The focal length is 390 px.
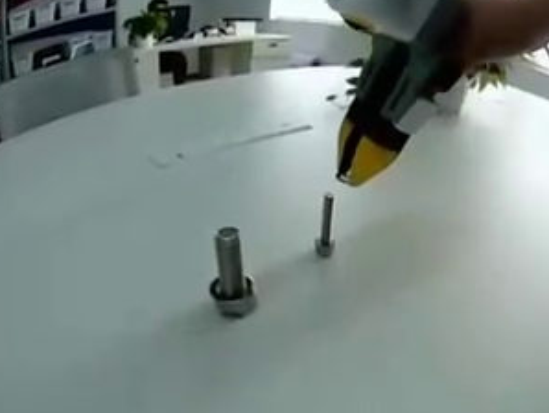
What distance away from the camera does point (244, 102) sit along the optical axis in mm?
913

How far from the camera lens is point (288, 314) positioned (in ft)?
0.956

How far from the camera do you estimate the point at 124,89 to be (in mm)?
1064

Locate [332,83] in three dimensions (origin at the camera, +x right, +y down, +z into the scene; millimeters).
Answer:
(162, -384, 1160)

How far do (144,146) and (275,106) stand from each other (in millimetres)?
335

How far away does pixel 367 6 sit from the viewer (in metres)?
0.223

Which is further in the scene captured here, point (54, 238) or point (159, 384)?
point (54, 238)

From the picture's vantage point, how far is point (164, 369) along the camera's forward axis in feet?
0.808

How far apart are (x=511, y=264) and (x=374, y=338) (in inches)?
7.66

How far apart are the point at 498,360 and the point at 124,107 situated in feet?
3.251

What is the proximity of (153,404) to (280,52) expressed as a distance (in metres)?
3.925

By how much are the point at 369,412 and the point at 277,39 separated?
3.911 metres

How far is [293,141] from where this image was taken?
651 mm

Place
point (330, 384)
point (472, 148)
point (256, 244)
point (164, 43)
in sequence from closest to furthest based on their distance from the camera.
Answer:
1. point (330, 384)
2. point (256, 244)
3. point (472, 148)
4. point (164, 43)

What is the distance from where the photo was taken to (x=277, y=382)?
0.771 ft

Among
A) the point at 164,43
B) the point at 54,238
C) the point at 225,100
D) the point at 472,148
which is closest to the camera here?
the point at 54,238

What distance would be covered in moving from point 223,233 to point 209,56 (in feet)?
12.092

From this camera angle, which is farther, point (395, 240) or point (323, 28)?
point (323, 28)

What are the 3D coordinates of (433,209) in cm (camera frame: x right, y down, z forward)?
(19.1, -0.2, 44.7)

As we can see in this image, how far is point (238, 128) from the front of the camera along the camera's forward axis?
2.354 ft

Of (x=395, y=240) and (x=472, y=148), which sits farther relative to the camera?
(x=472, y=148)

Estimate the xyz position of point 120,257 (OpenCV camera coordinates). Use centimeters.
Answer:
(-15.5, 4.2, 36.8)

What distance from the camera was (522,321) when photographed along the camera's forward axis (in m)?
0.274
